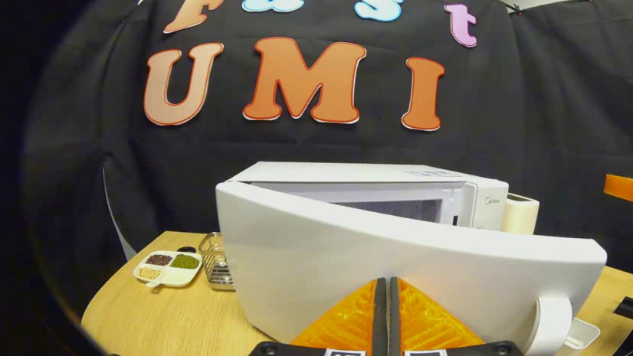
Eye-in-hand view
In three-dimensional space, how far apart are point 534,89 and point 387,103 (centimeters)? Approximately 70.1 centimeters.
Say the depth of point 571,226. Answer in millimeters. Somewhere near 576 millimeters.
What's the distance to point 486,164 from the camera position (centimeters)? I'd say 80.9 centimeters.
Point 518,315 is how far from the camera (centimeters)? About 8.6 centimeters.
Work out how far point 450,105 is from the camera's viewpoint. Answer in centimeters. Maybe 75.9 centimeters.
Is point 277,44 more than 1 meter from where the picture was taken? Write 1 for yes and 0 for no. 0
